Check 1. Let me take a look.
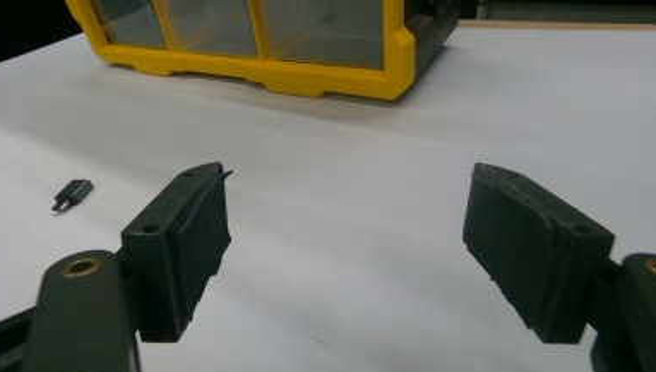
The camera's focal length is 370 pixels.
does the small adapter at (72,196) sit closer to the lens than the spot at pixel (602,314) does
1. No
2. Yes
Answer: 1. No
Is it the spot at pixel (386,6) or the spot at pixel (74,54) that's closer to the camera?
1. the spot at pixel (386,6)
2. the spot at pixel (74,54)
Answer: 1. the spot at pixel (386,6)
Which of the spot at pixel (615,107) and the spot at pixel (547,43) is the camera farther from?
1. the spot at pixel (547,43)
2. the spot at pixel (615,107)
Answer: 1. the spot at pixel (547,43)
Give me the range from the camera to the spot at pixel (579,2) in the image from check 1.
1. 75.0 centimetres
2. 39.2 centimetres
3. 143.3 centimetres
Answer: 3. 143.3 centimetres
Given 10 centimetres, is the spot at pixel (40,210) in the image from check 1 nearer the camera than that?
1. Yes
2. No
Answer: 2. No
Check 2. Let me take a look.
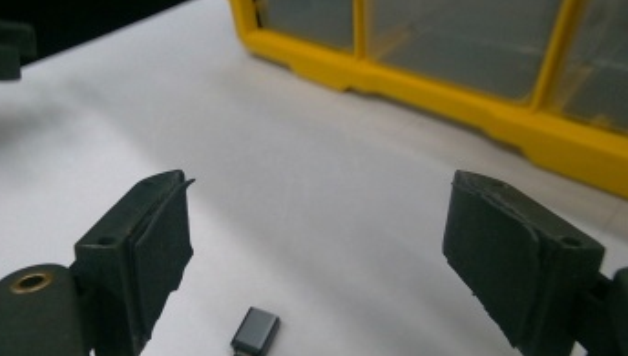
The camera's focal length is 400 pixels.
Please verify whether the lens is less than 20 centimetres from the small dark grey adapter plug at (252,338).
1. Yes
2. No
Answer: 1. Yes
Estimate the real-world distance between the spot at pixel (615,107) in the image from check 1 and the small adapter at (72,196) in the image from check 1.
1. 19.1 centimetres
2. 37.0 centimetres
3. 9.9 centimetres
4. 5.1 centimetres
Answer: 2. 37.0 centimetres
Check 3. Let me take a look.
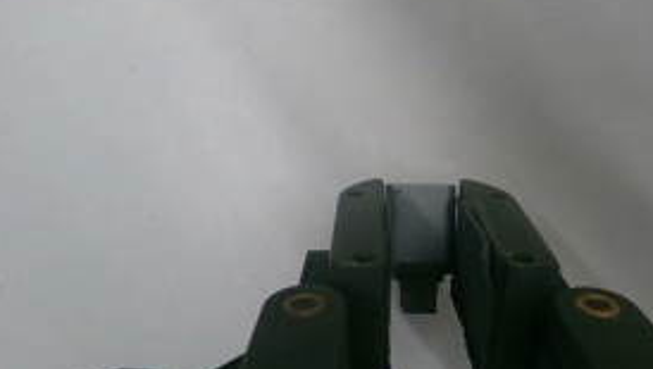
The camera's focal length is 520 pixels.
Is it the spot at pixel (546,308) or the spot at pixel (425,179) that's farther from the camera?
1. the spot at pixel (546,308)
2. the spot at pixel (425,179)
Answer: 2. the spot at pixel (425,179)
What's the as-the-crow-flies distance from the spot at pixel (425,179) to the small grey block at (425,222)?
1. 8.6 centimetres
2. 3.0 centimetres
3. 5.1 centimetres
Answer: 2. 3.0 centimetres
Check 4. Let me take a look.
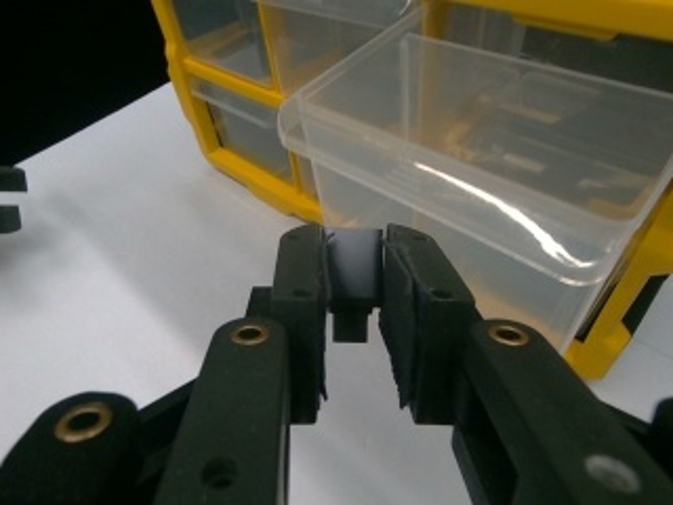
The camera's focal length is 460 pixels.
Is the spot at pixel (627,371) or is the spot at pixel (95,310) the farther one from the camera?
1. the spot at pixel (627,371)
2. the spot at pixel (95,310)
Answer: 2. the spot at pixel (95,310)
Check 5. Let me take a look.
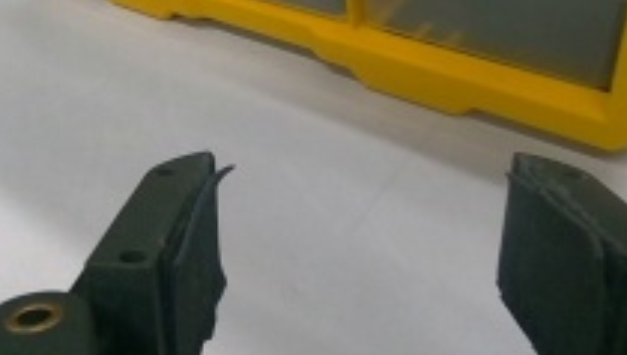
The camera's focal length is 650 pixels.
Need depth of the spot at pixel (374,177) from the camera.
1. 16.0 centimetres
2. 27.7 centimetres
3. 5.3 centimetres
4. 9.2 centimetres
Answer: 2. 27.7 centimetres
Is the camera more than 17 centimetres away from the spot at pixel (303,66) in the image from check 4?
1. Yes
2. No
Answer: 1. Yes
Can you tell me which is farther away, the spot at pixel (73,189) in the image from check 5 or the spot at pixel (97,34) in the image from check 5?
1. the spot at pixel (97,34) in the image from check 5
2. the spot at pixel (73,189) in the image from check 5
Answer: 1. the spot at pixel (97,34) in the image from check 5
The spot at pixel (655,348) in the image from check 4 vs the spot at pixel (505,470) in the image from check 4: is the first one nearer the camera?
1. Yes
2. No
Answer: 2. No
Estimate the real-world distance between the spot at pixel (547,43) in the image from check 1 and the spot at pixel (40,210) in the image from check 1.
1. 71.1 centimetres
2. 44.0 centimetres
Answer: 2. 44.0 centimetres
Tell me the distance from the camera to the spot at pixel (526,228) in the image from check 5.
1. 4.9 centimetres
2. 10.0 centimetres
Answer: 2. 10.0 centimetres
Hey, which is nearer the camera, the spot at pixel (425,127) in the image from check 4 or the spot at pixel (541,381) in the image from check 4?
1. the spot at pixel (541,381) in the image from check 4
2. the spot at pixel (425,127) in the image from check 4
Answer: 1. the spot at pixel (541,381) in the image from check 4
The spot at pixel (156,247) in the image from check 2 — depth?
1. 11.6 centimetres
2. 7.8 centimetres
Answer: 2. 7.8 centimetres
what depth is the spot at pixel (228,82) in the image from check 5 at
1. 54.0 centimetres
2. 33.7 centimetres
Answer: 2. 33.7 centimetres
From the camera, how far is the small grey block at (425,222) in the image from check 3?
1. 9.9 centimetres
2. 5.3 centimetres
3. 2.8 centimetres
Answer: 1. 9.9 centimetres
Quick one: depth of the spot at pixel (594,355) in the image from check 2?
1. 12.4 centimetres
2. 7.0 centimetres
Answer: 2. 7.0 centimetres
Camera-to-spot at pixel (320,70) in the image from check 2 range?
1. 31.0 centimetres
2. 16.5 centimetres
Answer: 1. 31.0 centimetres
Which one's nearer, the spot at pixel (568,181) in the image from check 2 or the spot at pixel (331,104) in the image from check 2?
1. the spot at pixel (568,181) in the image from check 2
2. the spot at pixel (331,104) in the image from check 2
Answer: 1. the spot at pixel (568,181) in the image from check 2
